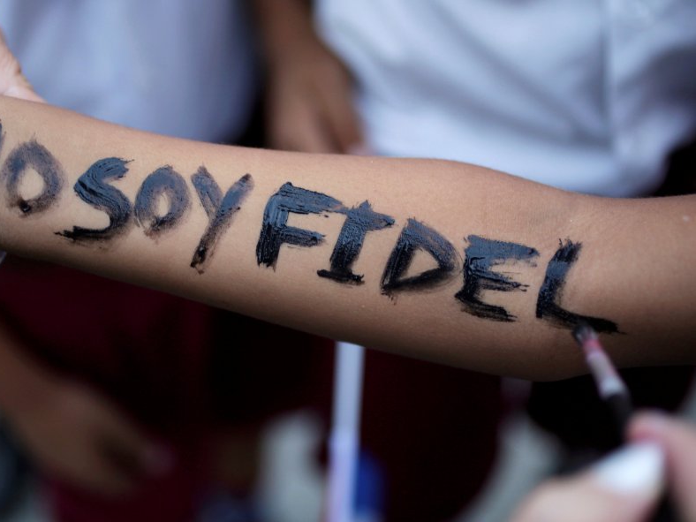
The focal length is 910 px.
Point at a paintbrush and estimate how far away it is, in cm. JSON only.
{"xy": [605, 377], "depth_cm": 26.8}
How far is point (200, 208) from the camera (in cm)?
31.7
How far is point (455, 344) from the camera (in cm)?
31.3
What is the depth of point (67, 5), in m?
0.400
